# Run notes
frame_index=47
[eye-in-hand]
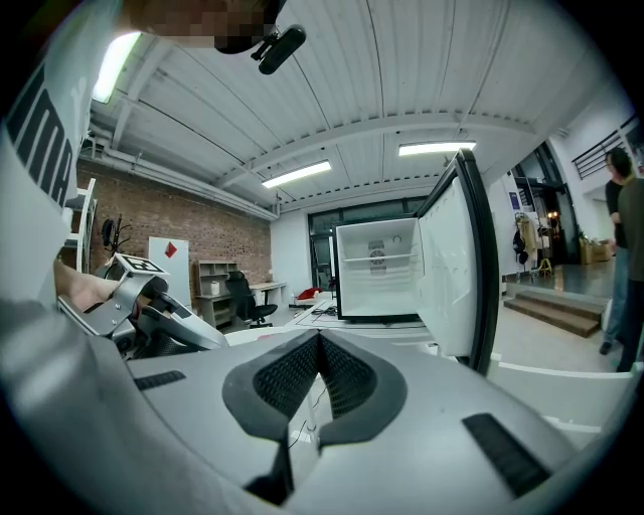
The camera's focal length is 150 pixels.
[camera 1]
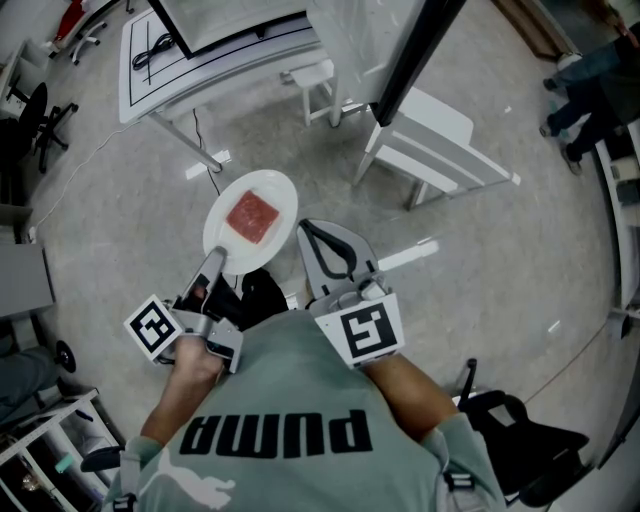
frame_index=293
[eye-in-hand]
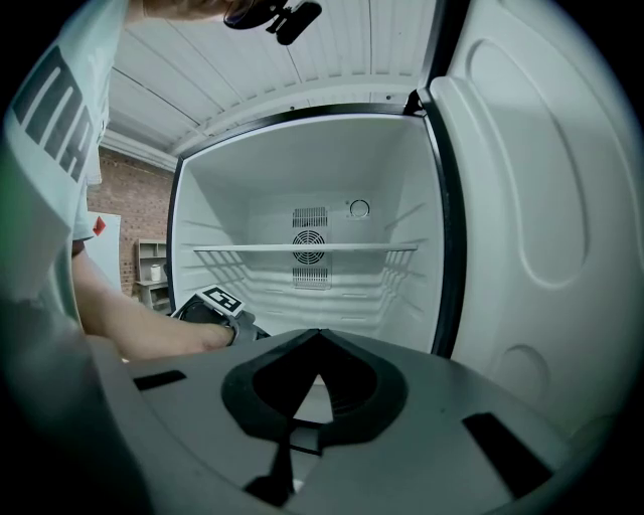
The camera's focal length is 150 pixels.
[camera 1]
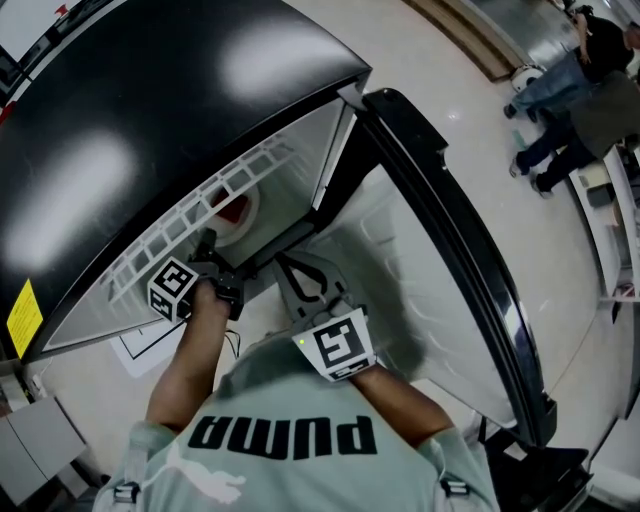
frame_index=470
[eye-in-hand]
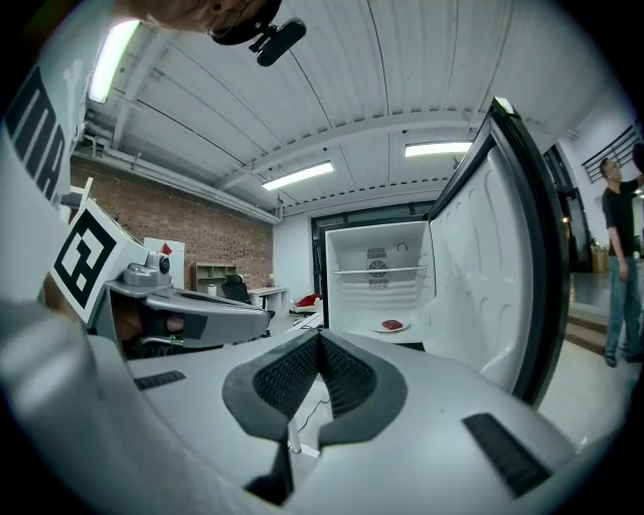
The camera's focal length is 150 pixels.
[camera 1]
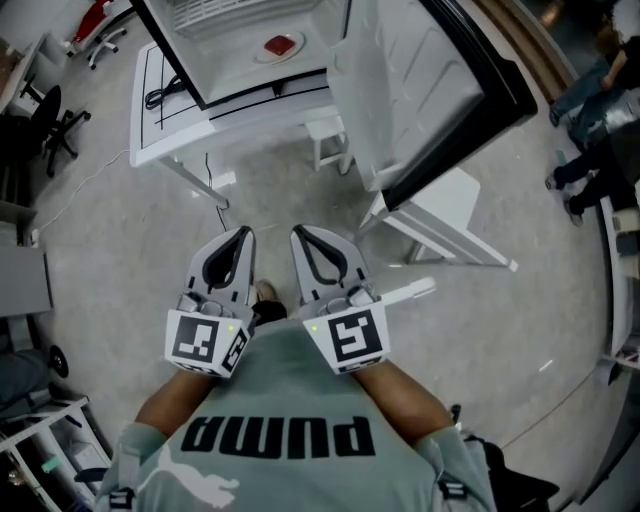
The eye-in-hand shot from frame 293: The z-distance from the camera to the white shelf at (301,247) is 20cm.
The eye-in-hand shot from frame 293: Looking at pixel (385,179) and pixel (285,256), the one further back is pixel (285,256).
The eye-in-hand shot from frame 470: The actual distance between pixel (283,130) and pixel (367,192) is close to 233cm.
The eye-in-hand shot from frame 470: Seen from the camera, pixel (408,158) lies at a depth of 213cm.
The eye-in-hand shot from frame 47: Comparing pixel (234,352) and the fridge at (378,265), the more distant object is the fridge at (378,265).
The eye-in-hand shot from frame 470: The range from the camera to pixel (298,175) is 213cm.
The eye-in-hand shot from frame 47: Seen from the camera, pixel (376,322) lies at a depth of 65cm.
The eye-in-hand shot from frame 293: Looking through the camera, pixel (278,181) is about 29cm away.
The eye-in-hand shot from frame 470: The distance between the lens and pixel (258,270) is 367cm.
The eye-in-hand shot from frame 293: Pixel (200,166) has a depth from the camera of 21cm.
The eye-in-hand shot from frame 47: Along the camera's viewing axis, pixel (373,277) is 84cm out.
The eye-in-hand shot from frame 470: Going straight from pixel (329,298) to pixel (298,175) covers 212cm.
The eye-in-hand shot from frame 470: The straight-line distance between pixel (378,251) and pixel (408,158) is 251cm.
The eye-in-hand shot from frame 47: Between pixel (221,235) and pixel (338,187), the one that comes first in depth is pixel (221,235).
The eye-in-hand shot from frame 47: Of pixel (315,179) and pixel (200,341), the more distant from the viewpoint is pixel (315,179).
